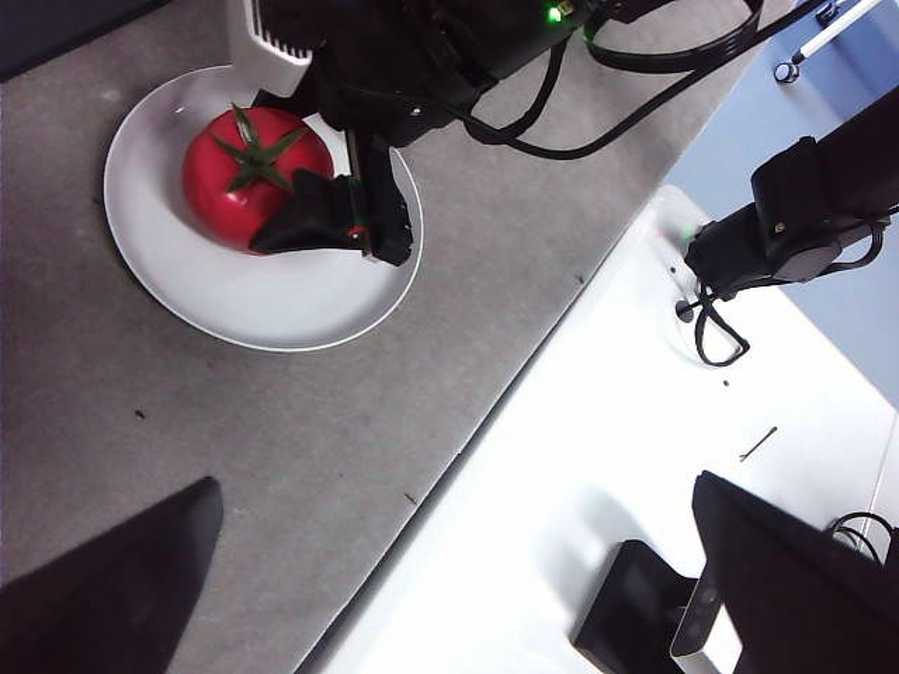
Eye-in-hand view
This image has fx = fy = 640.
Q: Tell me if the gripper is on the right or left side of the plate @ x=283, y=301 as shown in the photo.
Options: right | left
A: right
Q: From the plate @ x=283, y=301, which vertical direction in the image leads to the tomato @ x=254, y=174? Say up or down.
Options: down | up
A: up
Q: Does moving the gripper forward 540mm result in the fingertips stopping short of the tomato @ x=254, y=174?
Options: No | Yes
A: No
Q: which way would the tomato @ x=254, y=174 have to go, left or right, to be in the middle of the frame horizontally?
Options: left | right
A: right
